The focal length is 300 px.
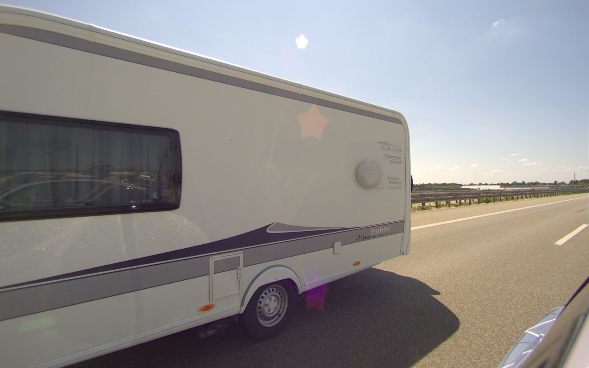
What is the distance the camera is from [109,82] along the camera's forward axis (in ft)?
6.71

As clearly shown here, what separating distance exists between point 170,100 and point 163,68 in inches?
8.7

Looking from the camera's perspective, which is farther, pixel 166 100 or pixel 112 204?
pixel 166 100

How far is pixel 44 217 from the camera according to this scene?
1802 mm

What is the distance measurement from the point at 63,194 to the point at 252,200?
54.9 inches

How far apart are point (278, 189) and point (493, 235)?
27.6 ft

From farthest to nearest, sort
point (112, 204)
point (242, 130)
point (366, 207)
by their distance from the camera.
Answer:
point (366, 207) > point (242, 130) > point (112, 204)

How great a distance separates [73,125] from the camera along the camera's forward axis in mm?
1916

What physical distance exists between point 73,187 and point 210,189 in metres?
1.00

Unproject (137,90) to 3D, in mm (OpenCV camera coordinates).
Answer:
(-1096, -623, 2178)

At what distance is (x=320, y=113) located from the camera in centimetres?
343

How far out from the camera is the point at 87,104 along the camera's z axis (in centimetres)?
195

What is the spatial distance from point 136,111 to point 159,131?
0.20 metres

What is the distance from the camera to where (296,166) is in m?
3.17

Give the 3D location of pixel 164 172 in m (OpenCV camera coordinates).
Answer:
(-0.99, -0.06, 2.40)

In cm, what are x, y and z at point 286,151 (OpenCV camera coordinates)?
(-4, -29, 309)

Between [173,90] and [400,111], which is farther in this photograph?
[400,111]

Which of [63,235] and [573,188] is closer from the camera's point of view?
[63,235]

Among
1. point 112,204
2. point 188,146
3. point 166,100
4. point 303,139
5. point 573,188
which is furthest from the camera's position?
point 573,188

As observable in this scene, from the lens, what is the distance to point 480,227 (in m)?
10.6

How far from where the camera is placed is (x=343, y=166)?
3.68 m

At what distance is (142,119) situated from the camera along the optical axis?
2196 mm

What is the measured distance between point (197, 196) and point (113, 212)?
651mm
